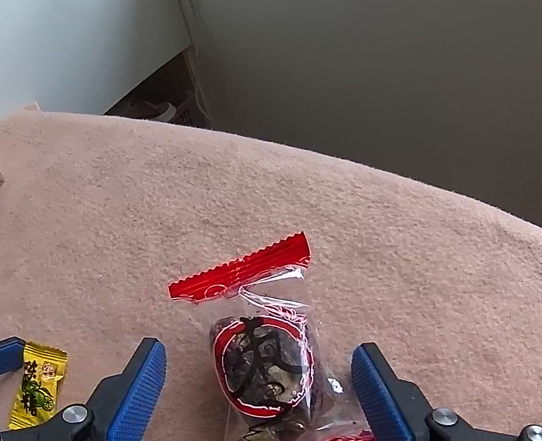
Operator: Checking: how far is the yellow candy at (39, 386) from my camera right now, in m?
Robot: 0.120 metres
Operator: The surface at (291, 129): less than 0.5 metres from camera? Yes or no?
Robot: no
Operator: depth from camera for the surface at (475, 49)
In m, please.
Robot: 0.420 metres
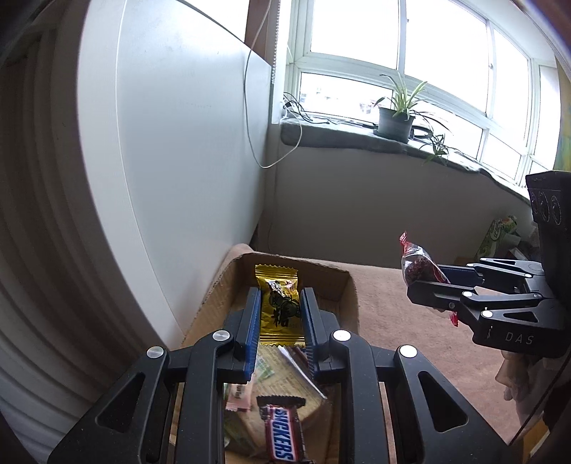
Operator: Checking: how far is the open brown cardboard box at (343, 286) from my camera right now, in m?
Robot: 0.300 metres
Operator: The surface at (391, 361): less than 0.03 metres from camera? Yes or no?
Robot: no
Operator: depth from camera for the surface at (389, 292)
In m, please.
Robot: 0.339 metres
